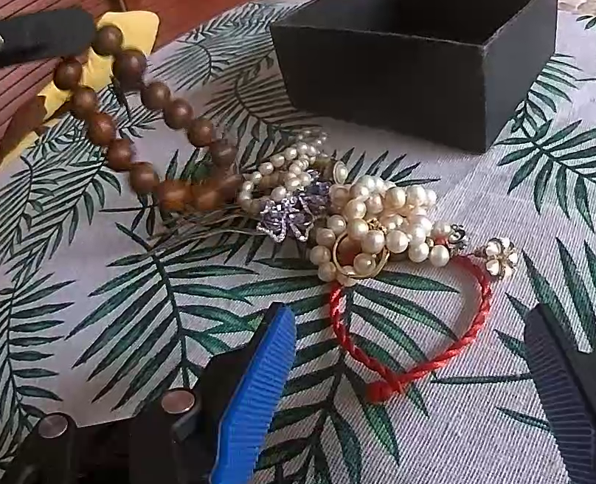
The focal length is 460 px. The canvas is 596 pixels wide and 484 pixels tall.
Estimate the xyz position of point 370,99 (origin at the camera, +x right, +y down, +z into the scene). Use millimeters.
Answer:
(35, -72, 220)

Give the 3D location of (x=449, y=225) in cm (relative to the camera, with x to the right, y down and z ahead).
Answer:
(5.8, -0.6, 16.7)

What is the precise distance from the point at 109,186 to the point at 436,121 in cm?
20.0

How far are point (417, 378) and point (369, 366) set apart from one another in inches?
0.62

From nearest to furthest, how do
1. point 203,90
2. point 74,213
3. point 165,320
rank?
point 165,320
point 74,213
point 203,90

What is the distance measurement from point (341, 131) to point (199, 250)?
0.099 metres

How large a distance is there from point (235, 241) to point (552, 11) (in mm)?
219

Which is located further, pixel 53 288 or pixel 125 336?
pixel 53 288

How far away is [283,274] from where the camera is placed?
182mm

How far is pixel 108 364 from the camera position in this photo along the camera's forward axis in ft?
0.572

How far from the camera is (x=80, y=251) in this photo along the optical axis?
233mm

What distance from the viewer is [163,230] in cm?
22.4

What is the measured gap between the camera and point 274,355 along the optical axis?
0.104 metres

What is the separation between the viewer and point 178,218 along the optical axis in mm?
227

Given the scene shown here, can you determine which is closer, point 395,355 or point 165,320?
point 395,355

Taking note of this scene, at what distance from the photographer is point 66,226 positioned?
0.835 ft

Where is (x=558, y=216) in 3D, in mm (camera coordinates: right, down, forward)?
(103, -9, 160)

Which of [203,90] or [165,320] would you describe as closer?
[165,320]

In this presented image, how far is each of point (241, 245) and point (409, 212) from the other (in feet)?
0.253

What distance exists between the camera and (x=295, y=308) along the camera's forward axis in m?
0.168

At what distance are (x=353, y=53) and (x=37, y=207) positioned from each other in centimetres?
23.7

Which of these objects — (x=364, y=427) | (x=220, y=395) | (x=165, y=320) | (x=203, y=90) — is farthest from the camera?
(x=203, y=90)

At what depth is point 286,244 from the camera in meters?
0.192
